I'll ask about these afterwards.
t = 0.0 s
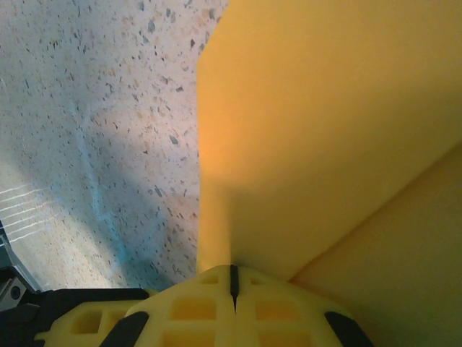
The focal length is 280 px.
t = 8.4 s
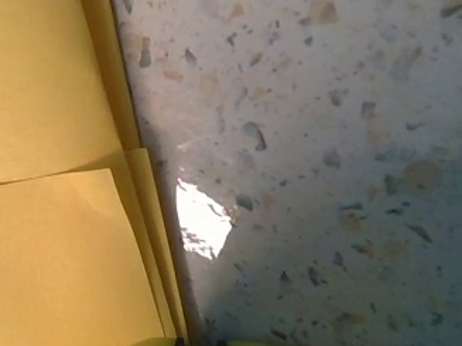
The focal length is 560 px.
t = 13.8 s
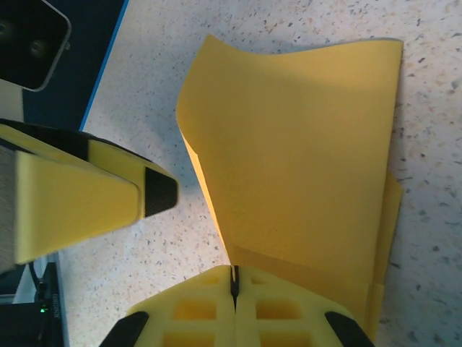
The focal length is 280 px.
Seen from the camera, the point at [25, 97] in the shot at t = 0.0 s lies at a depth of 18.9 cm.
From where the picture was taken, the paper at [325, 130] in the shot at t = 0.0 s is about 5.7 cm away.
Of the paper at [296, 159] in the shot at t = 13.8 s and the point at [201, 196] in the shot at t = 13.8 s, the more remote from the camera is the point at [201, 196] in the shot at t = 13.8 s.
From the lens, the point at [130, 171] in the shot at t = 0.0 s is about 12.3 cm away.
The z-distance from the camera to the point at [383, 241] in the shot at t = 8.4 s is 7.7 cm.
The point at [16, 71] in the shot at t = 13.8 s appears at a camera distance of 13.7 cm.
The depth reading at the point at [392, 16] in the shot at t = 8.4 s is 6.8 cm.
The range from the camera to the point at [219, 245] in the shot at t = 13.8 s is 17.4 cm.
